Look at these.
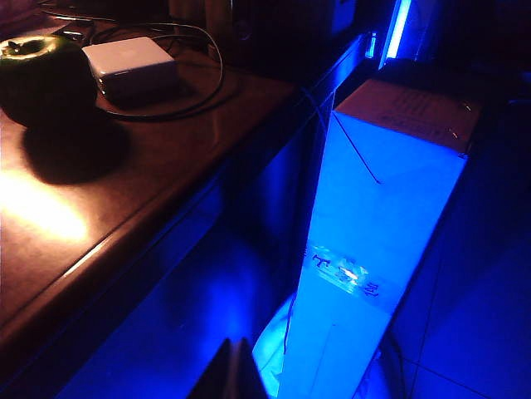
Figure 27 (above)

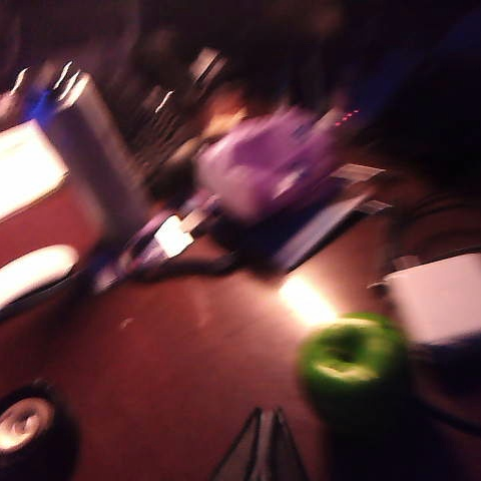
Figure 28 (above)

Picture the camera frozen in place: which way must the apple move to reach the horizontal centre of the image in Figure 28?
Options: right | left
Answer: left
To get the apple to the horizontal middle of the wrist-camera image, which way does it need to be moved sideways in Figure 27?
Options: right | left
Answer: right
